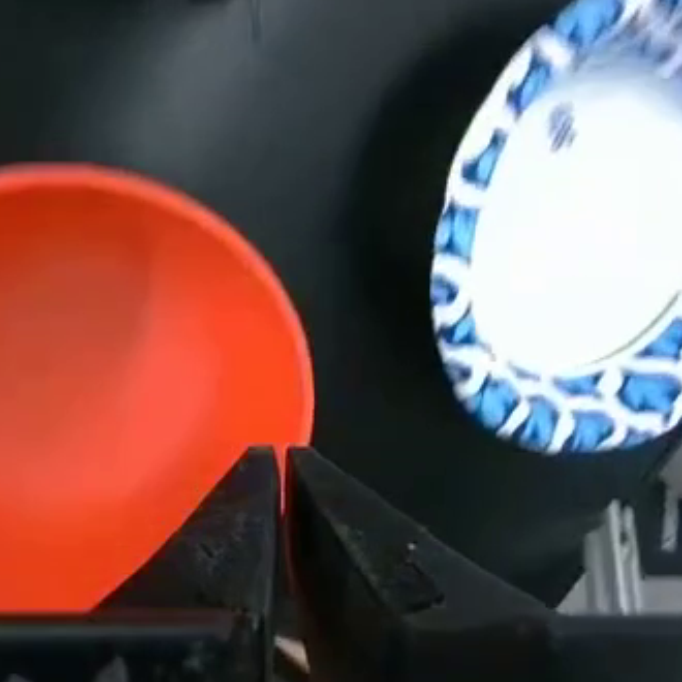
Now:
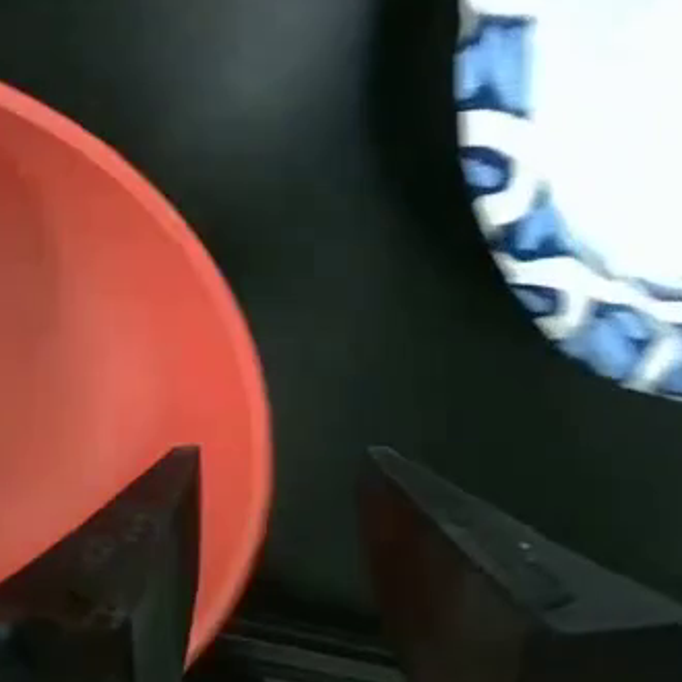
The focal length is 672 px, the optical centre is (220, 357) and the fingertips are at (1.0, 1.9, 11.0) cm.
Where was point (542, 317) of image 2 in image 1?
[458, 384]
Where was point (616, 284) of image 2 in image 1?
[498, 364]
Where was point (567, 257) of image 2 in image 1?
[477, 345]
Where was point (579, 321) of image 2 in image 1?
[479, 388]
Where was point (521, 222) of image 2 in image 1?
[456, 323]
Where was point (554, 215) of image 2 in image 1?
[472, 319]
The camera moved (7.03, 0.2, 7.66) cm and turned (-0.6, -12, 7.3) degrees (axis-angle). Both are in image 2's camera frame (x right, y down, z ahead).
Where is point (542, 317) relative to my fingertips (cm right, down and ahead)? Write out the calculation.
Same point in image 1: (458, 384)
Lens distortion: small
Corrected for the turn = (458, 384) rotated by (0.6, 12, -7.3) degrees = (633, 336)
Parallax in x = 633 − 542 = 91 px
Pixels from centre = 633 − 220 = 413 px
Depth = (focal length × move right − pixels from centre × move ahead) / parallax = (672 × 7.03 − 413 × 7.66) / 91 = (4724.16 − 3163.58) / 91 = 1560.58 / 91 = 17.1 cm
Right of the camera = (x − centre x) × depth / focal length = (542 − 220) × 17.1 / 672 = 8.2 cm
Down from the camera = (y − centre y) × depth / focal length = (317 − 357) × 17.1 / 672 = -1.0 cm
From the fingertips = (right, down, depth) − fingertips = (8.2, -1.0, 17.1) − (1.0, 1.9, 11.0) = (7.2, -2.9, 6.1) cm
Between the fingers? no
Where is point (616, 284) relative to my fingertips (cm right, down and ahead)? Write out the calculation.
Same point in image 1: (498, 364)
Lens distortion: small
Corrected for the turn = (498, 364) rotated by (0.6, 12, -7.3) degrees = (679, 308)
Parallax in x = 679 − 616 = 63 px
Pixels from centre = 679 − 220 = 459 px
Depth = (focal length × move right − pixels from centre × move ahead) / parallax = (672 × 7.03 − 459 × 7.66) / 63 = (4724.16 − 3515.94) / 63 = 1208.22 / 63 = 19.2 cm
Right of the camera = (x − centre x) × depth / focal length = (616 − 220) × 19.2 / 672 = 11.3 cm
Down from the camera = (y − centre y) × depth / focal length = (284 − 357) × 19.2 / 672 = -2.1 cm
From the fingertips = (right, down, depth) − fingertips = (11.3, -2.1, 19.2) − (1.0, 1.9, 11.0) = (10.3, -4.0, 8.2) cm
Between the fingers? no
